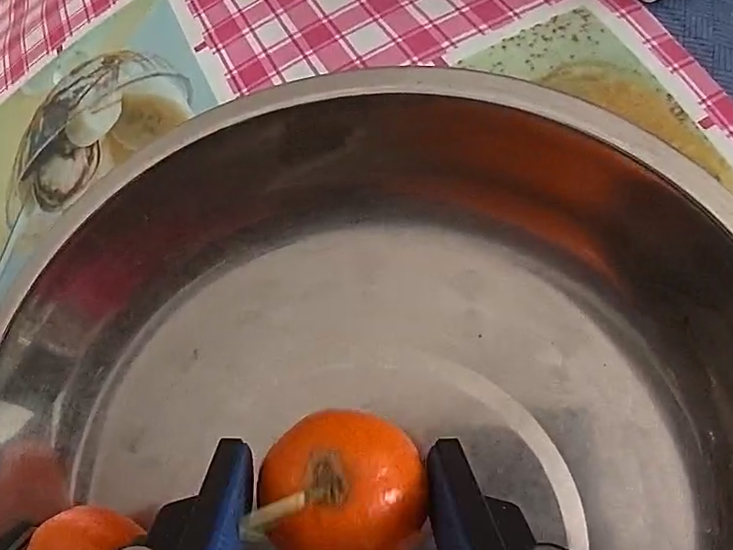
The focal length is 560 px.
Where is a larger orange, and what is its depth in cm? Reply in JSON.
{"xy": [360, 473], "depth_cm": 10.2}
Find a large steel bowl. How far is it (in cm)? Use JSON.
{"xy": [486, 263], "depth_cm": 13.4}
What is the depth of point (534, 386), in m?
0.13
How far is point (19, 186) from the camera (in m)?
0.20
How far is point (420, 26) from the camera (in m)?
0.16
